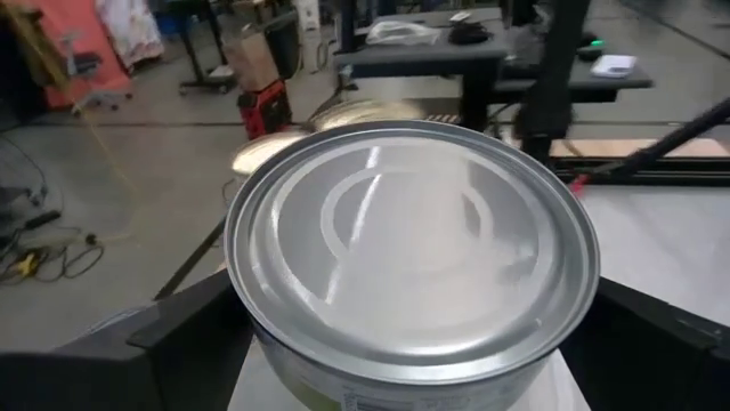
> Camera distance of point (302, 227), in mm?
Approx. 84mm.
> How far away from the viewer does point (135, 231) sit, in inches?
Approx. 84.5in.
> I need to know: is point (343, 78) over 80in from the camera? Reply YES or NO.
NO.
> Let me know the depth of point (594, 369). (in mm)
Approx. 83mm.
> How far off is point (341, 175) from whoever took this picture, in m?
Approx. 0.098m.
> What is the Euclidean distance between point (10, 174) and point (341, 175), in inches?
Approx. 145.2in.
